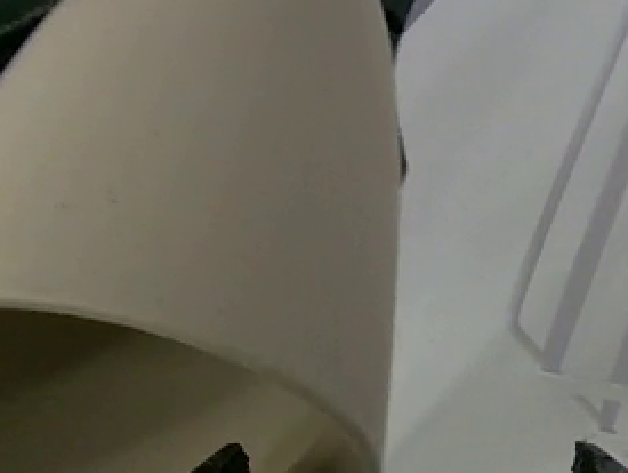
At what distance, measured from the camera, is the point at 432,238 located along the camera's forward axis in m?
0.59

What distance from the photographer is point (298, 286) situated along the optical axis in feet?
0.37

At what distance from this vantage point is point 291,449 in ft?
0.49

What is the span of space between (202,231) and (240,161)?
0.01m

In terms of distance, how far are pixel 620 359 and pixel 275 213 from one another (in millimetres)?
359

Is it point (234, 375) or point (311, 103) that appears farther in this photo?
point (234, 375)

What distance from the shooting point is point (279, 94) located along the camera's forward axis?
13.2cm

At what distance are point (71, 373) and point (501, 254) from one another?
1.340 feet

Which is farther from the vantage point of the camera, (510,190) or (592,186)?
(510,190)

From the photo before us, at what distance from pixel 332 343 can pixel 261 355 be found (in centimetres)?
1.2

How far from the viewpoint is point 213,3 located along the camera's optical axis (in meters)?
0.14

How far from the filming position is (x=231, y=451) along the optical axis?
0.14 metres

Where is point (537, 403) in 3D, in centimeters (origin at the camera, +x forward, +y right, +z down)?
(45.4, 11.8, 8.7)

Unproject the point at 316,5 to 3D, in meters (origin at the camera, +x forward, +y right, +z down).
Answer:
(0.152, 0.001, -0.037)

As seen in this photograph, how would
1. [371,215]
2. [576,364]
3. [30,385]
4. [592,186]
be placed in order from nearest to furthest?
[371,215] → [30,385] → [576,364] → [592,186]

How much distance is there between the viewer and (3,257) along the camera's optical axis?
10.6 cm

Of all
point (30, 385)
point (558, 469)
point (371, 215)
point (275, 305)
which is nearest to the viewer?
point (275, 305)

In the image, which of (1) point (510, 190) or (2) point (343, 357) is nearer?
(2) point (343, 357)

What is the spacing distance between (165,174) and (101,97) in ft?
0.06

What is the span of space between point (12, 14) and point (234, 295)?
97mm

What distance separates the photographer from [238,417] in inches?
6.18

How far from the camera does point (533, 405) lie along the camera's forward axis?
0.46 m

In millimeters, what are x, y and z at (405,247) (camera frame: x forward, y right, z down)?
(602, 62, 8)
